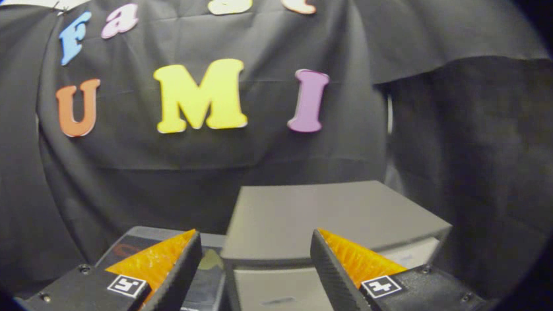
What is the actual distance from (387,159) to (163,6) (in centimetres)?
131.6

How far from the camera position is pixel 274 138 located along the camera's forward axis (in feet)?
2.736

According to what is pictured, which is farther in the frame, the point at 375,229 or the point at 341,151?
the point at 341,151

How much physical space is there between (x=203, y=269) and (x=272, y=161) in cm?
54.0

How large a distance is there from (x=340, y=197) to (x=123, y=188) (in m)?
0.897

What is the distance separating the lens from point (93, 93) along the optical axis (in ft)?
2.181

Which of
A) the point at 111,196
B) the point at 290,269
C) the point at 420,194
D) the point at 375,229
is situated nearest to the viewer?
the point at 290,269

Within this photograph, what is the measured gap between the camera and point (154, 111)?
2.403 feet

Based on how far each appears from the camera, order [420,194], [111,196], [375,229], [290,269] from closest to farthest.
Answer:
[290,269]
[375,229]
[420,194]
[111,196]

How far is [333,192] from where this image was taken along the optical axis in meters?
0.489

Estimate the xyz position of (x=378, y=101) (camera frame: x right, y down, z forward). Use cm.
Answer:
(43.3, -25.4, 79.5)

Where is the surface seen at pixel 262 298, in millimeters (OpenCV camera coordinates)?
(-16, 258, 258)

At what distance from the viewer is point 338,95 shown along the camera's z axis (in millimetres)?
834

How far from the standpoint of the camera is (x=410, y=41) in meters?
0.495

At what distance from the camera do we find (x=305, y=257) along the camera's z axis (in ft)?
0.804

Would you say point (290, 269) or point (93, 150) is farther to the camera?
point (93, 150)

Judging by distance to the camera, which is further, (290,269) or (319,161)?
(319,161)

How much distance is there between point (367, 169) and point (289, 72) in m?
0.561

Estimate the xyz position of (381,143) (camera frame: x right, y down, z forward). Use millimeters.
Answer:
(445, -53, 823)

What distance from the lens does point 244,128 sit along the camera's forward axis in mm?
802

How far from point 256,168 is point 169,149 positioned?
363mm

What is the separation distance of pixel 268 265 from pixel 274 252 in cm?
2.2

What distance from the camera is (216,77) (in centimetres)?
73.7
